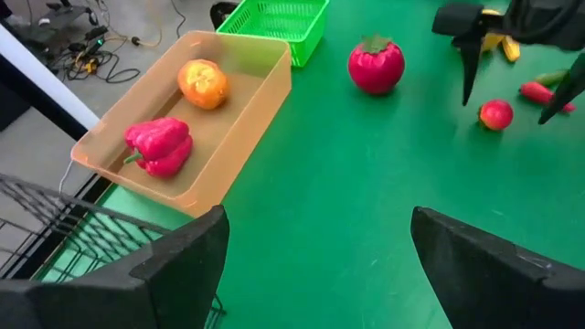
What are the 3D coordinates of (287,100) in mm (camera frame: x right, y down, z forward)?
(-11, -97, 426)

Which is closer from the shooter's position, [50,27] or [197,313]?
[197,313]

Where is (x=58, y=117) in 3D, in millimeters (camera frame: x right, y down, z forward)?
(-1177, -249, 1460)

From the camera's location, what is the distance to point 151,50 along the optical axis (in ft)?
7.328

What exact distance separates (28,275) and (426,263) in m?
0.435

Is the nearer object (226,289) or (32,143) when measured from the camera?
(226,289)

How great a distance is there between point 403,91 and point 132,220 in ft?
1.141

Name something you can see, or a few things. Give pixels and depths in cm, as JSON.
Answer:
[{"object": "pink pepper", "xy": [157, 145], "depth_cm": 34.4}, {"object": "orange fruit", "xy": [203, 82], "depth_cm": 39.9}]

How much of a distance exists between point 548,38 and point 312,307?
309mm

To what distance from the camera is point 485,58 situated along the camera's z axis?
400 mm

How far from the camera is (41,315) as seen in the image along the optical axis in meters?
0.037

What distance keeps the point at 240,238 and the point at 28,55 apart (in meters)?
1.565

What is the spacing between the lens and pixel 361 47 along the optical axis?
1.202 feet

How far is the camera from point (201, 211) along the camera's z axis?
1.057 feet

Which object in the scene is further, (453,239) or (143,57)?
(143,57)

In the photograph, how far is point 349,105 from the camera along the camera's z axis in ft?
1.306

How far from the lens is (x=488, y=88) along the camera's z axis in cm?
37.1

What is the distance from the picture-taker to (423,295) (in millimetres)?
258
